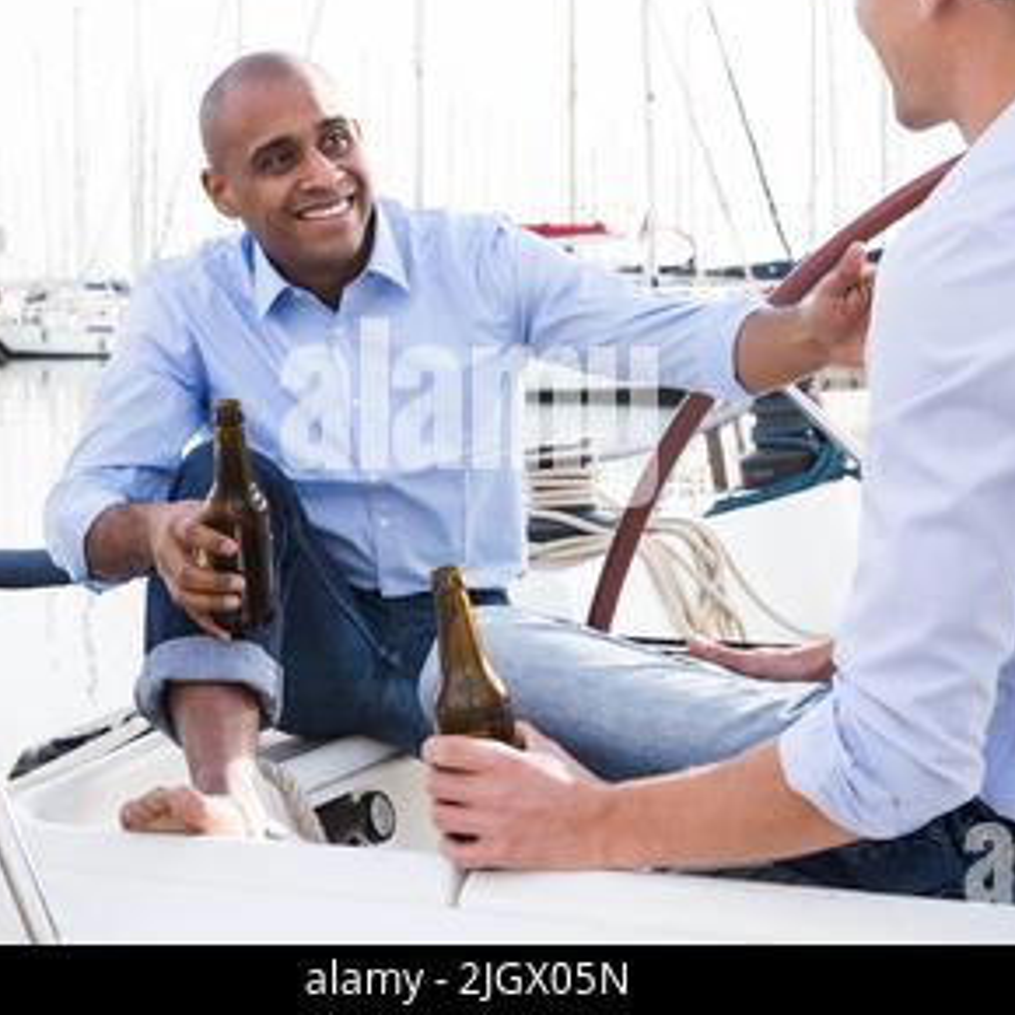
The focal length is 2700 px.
How long is the brown beer bottle near x=243, y=523 at its longest point in centimeters?
That's around 22cm.
the brown beer bottle near x=243, y=523, width
I need it in centimeters.
I'd say 7cm.
